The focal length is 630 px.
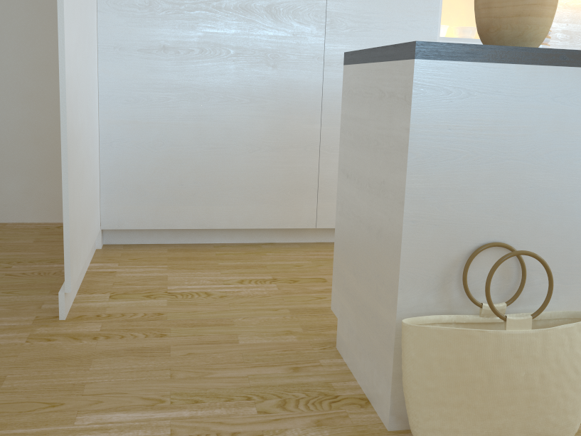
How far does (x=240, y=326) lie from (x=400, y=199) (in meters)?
0.95

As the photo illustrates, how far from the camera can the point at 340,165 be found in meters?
2.01

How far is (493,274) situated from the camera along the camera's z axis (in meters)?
1.55

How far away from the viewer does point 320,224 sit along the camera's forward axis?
11.0ft

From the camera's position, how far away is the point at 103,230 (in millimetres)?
3226

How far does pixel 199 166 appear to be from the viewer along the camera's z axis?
10.4 feet

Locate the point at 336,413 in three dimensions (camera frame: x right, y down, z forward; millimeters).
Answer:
(121, 512, 1665)

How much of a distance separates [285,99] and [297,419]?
74.7 inches

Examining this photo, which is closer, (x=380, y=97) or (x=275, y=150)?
(x=380, y=97)

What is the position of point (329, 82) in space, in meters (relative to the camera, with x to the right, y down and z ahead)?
(0.20, -0.69, 3.19)

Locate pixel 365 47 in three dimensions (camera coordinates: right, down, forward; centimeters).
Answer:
(38, -87, 318)

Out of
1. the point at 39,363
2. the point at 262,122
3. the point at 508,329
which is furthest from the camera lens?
the point at 262,122

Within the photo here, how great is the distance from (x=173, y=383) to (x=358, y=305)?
570 millimetres

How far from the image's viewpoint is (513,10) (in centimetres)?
151

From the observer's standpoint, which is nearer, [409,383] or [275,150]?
[409,383]

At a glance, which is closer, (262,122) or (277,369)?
(277,369)

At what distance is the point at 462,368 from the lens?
143 centimetres

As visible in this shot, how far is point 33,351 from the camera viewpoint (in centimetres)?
197

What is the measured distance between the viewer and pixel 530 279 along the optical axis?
1575 mm

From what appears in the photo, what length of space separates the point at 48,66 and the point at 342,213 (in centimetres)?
228

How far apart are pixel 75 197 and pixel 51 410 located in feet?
2.95

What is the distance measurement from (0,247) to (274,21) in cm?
175

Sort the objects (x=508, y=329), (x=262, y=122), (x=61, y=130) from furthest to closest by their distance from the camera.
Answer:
(x=262, y=122) → (x=61, y=130) → (x=508, y=329)
